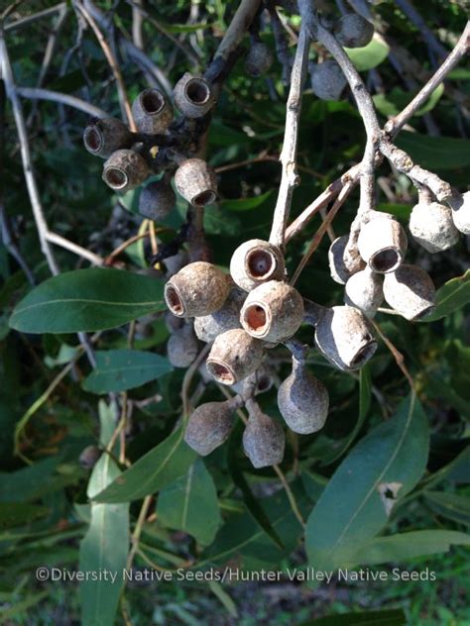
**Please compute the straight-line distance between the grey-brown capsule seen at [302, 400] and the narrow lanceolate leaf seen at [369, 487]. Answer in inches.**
Best guess: 4.4 in.

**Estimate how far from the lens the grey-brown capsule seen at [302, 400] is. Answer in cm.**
33.3 cm.

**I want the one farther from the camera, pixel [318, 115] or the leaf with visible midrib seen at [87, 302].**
Probably pixel [318, 115].

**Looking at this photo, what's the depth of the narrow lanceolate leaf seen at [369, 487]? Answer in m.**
About 0.432 m from the camera.

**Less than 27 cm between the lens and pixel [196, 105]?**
No

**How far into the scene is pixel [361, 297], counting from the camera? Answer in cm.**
31.8 cm or so.

